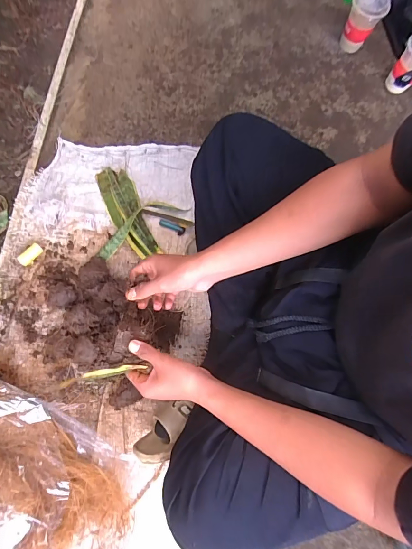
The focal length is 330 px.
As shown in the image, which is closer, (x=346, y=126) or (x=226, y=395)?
(x=226, y=395)

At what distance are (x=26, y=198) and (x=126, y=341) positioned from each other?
1.641 feet

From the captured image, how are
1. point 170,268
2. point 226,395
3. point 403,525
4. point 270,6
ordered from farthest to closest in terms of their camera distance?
point 270,6 > point 170,268 > point 226,395 > point 403,525

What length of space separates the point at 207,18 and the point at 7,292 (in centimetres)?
93.7

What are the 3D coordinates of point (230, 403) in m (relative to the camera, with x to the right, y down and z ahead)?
(0.030, 0.166, 0.419)

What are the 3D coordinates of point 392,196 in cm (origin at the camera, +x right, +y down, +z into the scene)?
(20.7, -8.5, 40.3)

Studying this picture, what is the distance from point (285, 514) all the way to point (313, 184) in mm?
402

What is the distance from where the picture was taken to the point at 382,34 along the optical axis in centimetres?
107.3

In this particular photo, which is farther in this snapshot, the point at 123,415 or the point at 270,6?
the point at 270,6

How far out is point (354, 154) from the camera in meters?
0.94

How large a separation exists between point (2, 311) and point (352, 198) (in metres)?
0.68

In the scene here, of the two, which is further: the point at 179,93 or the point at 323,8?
the point at 323,8

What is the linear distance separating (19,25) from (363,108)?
0.95 m

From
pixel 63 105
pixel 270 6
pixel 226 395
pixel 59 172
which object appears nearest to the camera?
pixel 226 395

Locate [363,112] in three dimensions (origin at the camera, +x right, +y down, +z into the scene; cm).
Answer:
(41.3, -42.5, 97.1)

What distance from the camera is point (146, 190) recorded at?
0.82m

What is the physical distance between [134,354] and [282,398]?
0.707 feet

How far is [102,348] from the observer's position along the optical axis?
618mm

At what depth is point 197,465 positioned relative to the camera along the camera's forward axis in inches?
16.46

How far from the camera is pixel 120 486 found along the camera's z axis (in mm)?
540

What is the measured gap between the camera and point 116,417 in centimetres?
62.3

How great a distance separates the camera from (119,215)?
0.77m

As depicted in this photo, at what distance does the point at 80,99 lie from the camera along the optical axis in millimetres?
894
